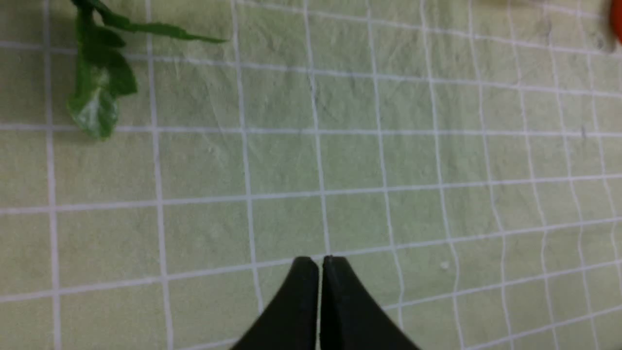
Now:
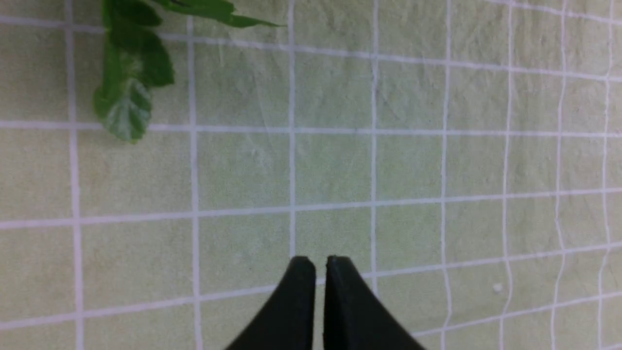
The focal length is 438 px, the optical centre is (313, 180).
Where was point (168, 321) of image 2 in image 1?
[137, 300]
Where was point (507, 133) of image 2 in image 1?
[435, 132]
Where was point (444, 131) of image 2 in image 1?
[379, 131]
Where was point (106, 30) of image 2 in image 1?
[78, 50]
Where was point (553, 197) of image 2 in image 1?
[486, 186]
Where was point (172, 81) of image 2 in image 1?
[135, 91]
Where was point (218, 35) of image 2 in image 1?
[174, 55]
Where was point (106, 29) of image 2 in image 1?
[78, 49]
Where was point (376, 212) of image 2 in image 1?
[326, 200]
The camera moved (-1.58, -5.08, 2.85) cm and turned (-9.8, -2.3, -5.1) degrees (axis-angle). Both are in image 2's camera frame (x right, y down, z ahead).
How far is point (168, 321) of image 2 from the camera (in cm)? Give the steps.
In image 1: (137, 300)
Lens distortion: small
Without the rotation = (137, 300) rotated by (9.8, 2.3, 5.1) degrees = (155, 207)
Disparity in y = 207 - 321 = -114 px
Pixels from centre = 207 - 180 = 27 px
Depth = (focal length * move down - pixels from centre * move ahead) / disparity = (438 * (-5.08) - 27 * 2.85) / (-114) = (-2225.04 - 76.95) / (-114) = -2301.99 / (-114) = 20.2 cm
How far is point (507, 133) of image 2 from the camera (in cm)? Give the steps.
In image 1: (435, 132)
Lens distortion: small
Without the rotation = (435, 132) rotated by (9.8, 2.3, 5.1) degrees = (466, 65)
Disparity in y = 65 - 133 = -68 px
Pixels from centre = 65 - 180 = -115 px
Depth = (focal length * move down - pixels from centre * move ahead) / disparity = (438 * (-5.08) - (-115) * 2.85) / (-68) = (-2225.04 - (-327.75)) / (-68) = -1897.29 / (-68) = 27.9 cm
